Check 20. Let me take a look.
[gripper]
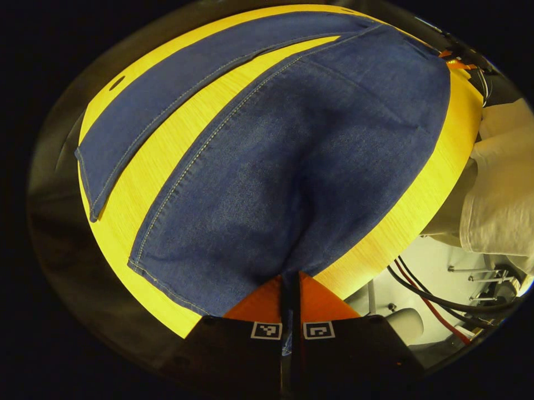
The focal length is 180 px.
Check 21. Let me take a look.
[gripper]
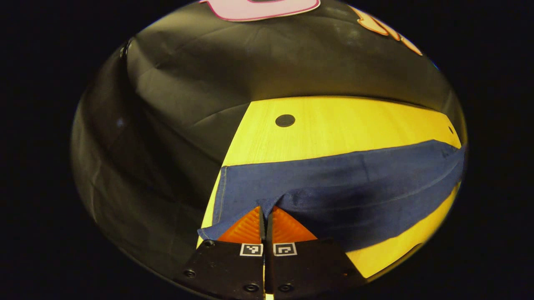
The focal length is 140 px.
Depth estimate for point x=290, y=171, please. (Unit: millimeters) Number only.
174
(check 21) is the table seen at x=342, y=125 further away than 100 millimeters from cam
yes
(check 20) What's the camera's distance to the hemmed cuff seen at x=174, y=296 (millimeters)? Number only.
135
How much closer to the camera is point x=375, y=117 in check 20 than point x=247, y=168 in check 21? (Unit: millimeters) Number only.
81
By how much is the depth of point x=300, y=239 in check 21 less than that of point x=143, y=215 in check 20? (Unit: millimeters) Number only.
74
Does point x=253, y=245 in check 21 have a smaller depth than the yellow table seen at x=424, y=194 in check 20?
yes
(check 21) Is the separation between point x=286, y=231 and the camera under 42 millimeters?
no
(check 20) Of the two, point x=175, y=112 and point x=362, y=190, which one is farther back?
point x=175, y=112
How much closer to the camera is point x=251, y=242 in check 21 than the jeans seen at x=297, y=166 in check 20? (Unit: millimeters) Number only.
52
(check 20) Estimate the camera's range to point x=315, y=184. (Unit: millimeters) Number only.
121
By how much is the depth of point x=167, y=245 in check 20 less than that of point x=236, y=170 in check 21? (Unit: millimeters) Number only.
59
